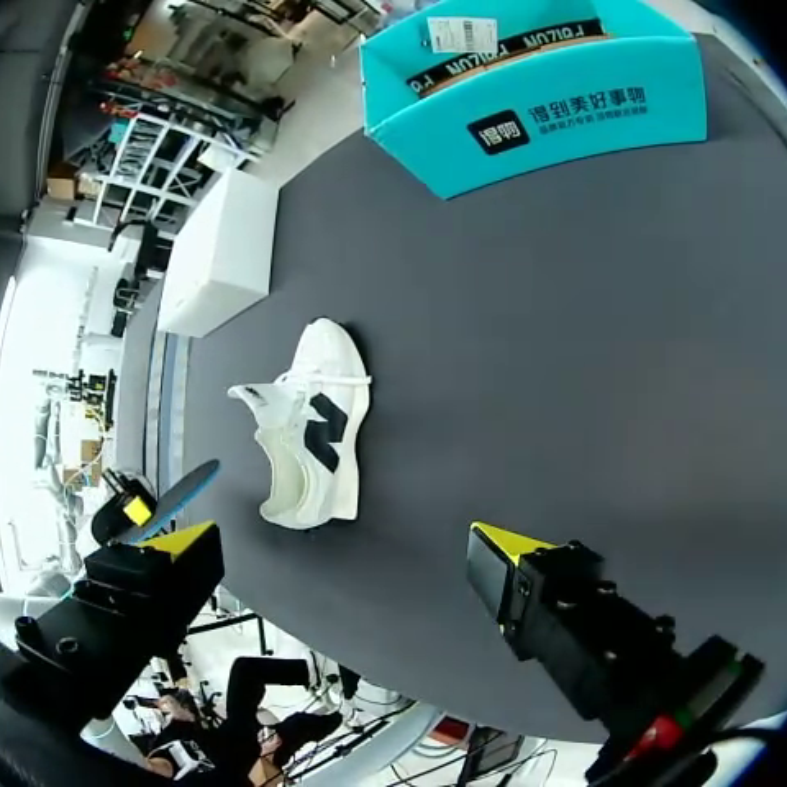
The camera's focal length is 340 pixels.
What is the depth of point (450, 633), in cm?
33.5
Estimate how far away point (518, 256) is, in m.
0.323
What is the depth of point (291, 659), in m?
1.517
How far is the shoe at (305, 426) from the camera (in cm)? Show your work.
Actual size ~ 14.7 cm
Edge pixels: (256, 440), (365, 410)
Size in pixels = sqrt((365 - 256)**2 + (440 - 410)**2) = 113 px
Distance from the camera = focal length * actual size / size in pixels = 340 * 14.7 / 113 = 44.2 cm
